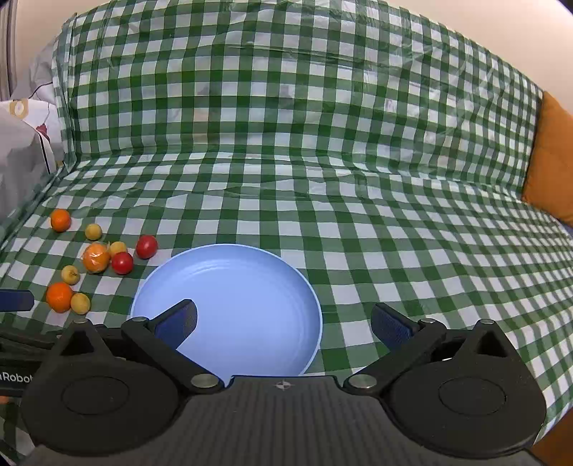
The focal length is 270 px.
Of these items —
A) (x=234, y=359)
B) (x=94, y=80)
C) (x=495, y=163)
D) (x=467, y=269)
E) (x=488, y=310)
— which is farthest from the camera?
(x=495, y=163)

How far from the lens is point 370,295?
0.331 metres

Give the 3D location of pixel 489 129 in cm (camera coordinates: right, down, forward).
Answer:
(60.7, -32.8, 56.9)

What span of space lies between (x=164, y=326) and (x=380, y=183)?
525 mm

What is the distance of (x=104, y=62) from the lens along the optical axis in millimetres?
407

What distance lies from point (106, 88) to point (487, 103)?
3.302 feet

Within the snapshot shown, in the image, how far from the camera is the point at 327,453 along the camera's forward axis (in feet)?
0.117

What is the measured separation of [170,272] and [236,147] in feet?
1.225

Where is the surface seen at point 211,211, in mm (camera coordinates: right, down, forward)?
(-118, -47, 419)

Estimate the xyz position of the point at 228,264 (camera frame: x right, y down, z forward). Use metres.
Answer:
(-0.071, 0.030, 0.330)

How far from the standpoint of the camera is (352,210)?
46.0 centimetres

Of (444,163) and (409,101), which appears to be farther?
(444,163)

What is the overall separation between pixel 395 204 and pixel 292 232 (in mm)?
237

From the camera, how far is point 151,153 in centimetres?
54.7

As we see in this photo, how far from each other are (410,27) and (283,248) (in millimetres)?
622

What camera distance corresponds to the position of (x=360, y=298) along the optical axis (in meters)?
0.327

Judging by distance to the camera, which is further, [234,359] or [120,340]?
[234,359]

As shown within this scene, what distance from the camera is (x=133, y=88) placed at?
458 mm

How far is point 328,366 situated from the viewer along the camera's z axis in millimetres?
252

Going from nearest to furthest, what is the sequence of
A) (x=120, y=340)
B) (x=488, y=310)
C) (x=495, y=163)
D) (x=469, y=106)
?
(x=120, y=340), (x=488, y=310), (x=469, y=106), (x=495, y=163)

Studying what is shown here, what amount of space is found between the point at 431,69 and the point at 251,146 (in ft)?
1.642

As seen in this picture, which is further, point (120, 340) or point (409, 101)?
point (409, 101)

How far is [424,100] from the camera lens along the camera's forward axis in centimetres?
53.3
